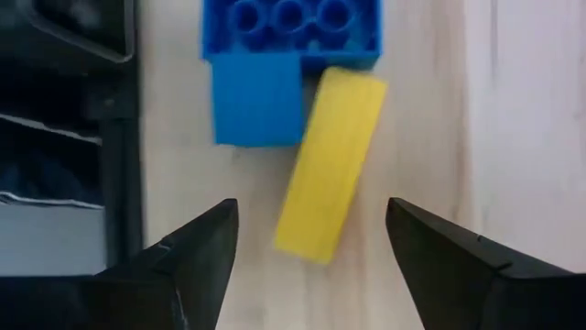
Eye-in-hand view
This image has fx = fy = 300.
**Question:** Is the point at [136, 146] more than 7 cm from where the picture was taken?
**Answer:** yes

